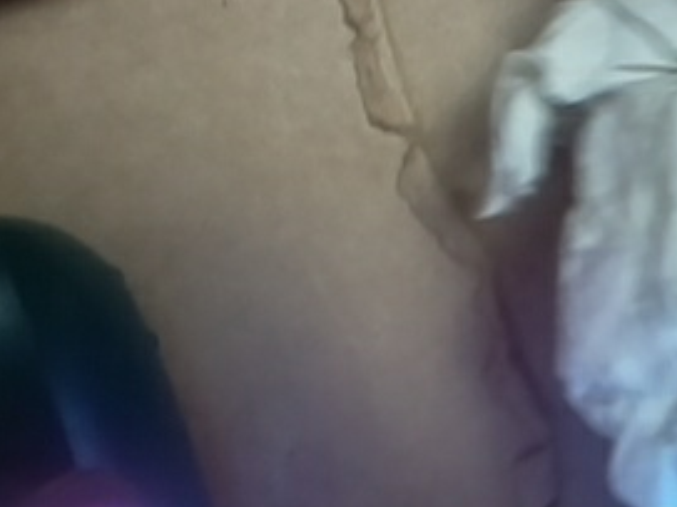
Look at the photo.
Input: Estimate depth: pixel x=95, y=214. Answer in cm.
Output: 8.8cm
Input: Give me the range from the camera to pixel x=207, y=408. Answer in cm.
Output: 9.1cm
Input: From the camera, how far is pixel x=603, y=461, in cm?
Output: 9.2cm
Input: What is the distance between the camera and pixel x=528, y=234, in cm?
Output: 9.0cm
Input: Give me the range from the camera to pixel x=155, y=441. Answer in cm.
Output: 8.0cm
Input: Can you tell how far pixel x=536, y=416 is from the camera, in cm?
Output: 9.2cm
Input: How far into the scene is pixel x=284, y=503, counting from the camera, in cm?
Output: 9.3cm
